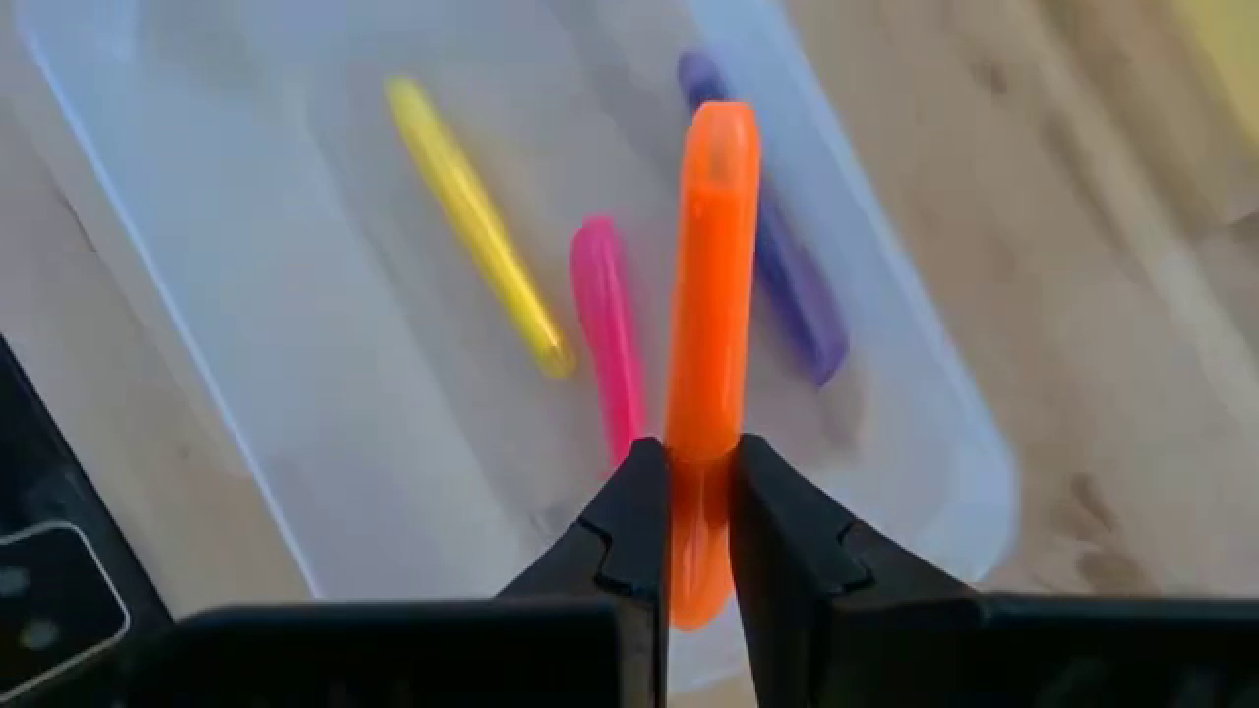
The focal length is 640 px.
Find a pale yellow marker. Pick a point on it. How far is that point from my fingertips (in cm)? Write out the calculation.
Where the fingertips would meet: at (700, 466), depth: about 10.9 cm
Pale yellow marker: at (439, 158), depth: about 17.0 cm
Ahead = object depth - fingertip depth = 17.0 - 10.9 = 6.1 cm
Right of the fingertips: about -6.4 cm
Down from the fingertips: about -7.2 cm
Total distance = sqrt(ahead^2 + right^2 + down^2) = sqrt(6.1^2 + (-6.4)^2 + (-7.2)^2) = 11.4 cm
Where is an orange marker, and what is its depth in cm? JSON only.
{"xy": [722, 138], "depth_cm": 9.0}
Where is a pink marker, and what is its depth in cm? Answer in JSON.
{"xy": [604, 313], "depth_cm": 16.8}
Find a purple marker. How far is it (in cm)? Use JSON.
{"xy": [789, 276], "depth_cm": 16.2}
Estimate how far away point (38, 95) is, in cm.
20.4
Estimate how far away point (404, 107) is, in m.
0.174
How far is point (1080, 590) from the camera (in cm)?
16.2
